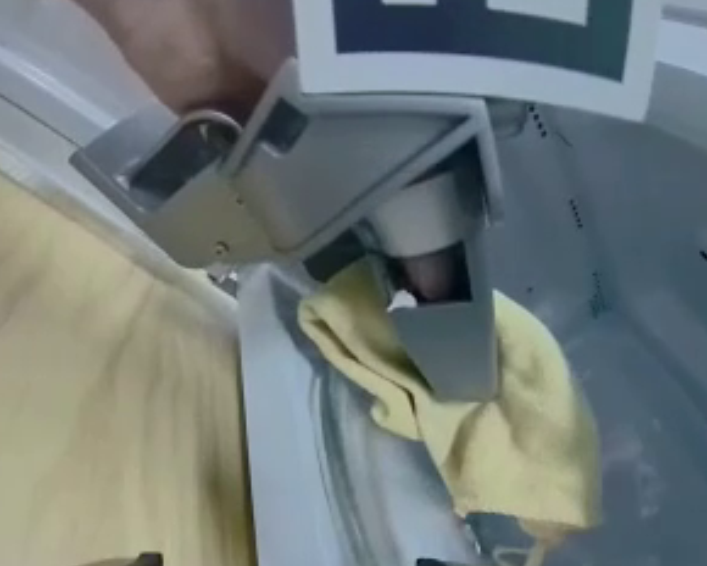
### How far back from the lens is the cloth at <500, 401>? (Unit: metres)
0.158 m.

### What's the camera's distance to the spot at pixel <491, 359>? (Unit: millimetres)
138 mm.

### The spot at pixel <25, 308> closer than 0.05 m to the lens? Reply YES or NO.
NO.

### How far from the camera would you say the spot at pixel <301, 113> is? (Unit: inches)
3.4 in.

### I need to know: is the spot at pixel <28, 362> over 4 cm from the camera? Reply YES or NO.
YES.

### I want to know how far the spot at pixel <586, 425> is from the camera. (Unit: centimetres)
14.5 cm.

